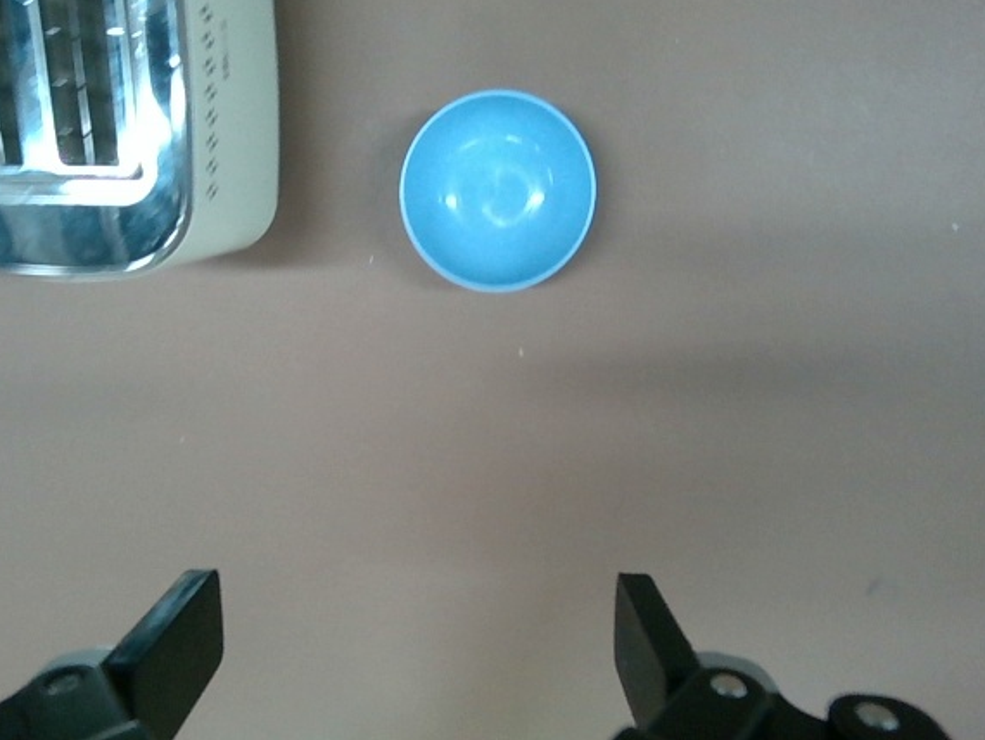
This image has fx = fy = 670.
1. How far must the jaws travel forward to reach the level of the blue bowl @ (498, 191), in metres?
The remaining forward travel before the fingers are even with the blue bowl @ (498, 191) is 0.347 metres.
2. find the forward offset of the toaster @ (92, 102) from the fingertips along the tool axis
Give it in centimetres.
Looking down the gripper's axis, the fingertips are behind the toaster @ (92, 102) by 22.8 centimetres.
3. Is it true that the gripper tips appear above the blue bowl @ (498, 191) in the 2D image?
No.
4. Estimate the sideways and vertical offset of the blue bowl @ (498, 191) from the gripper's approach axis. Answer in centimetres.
The in-plane displacement from the gripper axis to the blue bowl @ (498, 191) amounts to 3.8 centimetres to the right and 15.8 centimetres up.
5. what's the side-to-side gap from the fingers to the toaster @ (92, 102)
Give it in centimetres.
The TCP must translate sideways to align with the toaster @ (92, 102), by 19.8 centimetres to the left.
